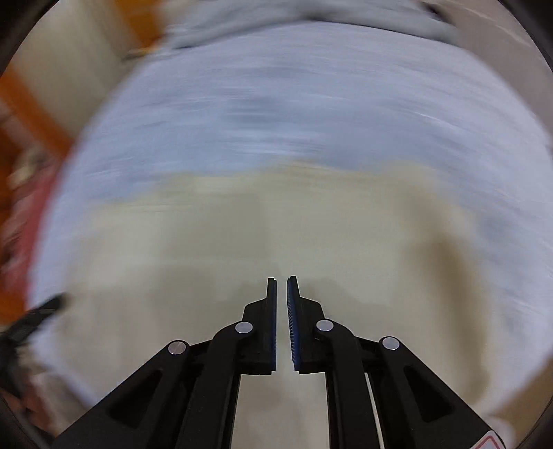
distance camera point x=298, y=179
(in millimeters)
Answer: Maybe 214 mm.
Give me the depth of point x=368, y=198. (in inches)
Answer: Point x=368, y=198 sits about 7.6 in away.
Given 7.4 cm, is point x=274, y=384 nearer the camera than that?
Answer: No.
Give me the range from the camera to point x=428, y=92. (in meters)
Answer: It's about 0.274 m away.
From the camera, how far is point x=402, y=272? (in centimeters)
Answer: The camera is 16.3 cm from point x=402, y=272.
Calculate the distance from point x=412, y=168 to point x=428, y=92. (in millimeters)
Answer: I get 252 mm.
